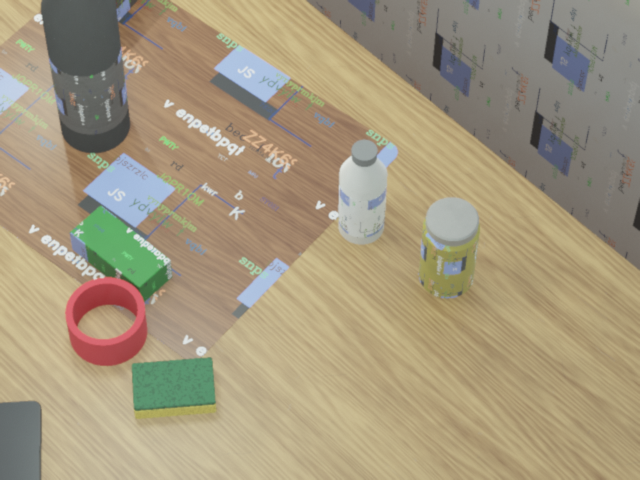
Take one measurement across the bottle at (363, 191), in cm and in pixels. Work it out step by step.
Actual span ≈ 5.4 cm
Endpoints: (339, 191), (385, 192)
Span in pixels = √((385 - 339)² + (192 - 191)²) = 46 px
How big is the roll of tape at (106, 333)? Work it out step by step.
Actual span ≈ 10.3 cm
Endpoints: (100, 278), (111, 365)
Span in pixels = √((111 - 100)² + (365 - 278)²) = 88 px
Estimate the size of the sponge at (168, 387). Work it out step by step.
Actual span ≈ 9.4 cm
Endpoints: (133, 391), (214, 384)
Span in pixels = √((214 - 133)² + (391 - 384)²) = 81 px
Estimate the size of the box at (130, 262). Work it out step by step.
Actual span ≈ 12.5 cm
Endpoints: (80, 223), (161, 286)
Span in pixels = √((161 - 80)² + (286 - 223)²) = 103 px
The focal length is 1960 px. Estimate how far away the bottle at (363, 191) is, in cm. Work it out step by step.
Distance from the camera = focal length · actual span / span in pixels = 1960 · 5.4 / 46 = 230.1 cm
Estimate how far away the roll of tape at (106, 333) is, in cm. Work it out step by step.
Distance from the camera = focal length · actual span / span in pixels = 1960 · 10.3 / 88 = 229.4 cm
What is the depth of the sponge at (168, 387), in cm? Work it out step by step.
Distance from the camera = focal length · actual span / span in pixels = 1960 · 9.4 / 81 = 227.5 cm
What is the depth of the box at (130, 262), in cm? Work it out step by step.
Distance from the camera = focal length · actual span / span in pixels = 1960 · 12.5 / 103 = 237.9 cm
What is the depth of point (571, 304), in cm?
234.0
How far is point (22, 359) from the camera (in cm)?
229.3
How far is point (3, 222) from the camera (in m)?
2.40
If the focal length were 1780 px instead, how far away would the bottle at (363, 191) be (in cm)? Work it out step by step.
Distance from the camera = focal length · actual span / span in pixels = 1780 · 5.4 / 46 = 209.0 cm
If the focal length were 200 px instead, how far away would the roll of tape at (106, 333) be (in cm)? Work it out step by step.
Distance from the camera = focal length · actual span / span in pixels = 200 · 10.3 / 88 = 23.4 cm
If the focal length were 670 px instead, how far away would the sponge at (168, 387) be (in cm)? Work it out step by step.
Distance from the camera = focal length · actual span / span in pixels = 670 · 9.4 / 81 = 77.8 cm
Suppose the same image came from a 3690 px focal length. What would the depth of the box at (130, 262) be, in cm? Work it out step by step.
Distance from the camera = focal length · actual span / span in pixels = 3690 · 12.5 / 103 = 447.8 cm
